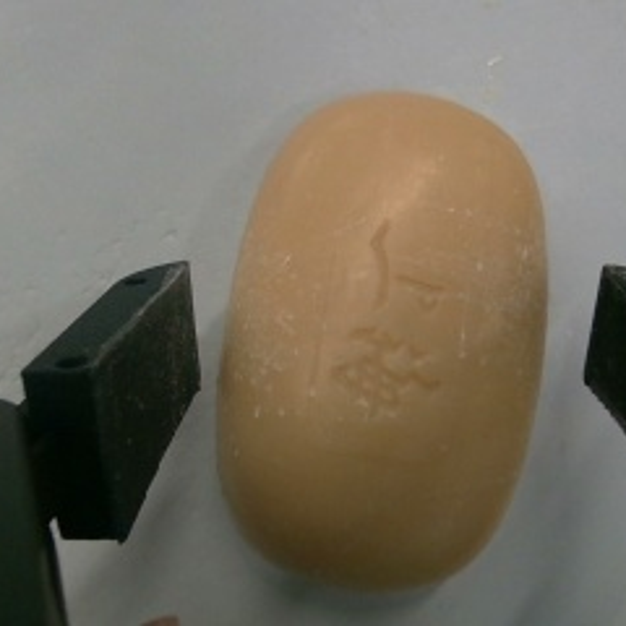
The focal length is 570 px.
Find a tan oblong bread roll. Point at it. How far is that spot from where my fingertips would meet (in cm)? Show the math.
Where the fingertips would meet: at (382, 288), depth ≈ 10.8 cm
Tan oblong bread roll: at (382, 371), depth ≈ 9.4 cm
Ahead = object depth - fingertip depth = 9.4 - 10.8 = -1.4 cm
Right of the fingertips ≈ -0.1 cm
Down from the fingertips ≈ 1.4 cm
Total distance = √(ahead² + right² + down²) = √((-1.4)² + (-0.1)² + 1.4²) = 2.0 cm
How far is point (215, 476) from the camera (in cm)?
11.6
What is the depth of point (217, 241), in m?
0.122
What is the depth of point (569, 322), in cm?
12.6
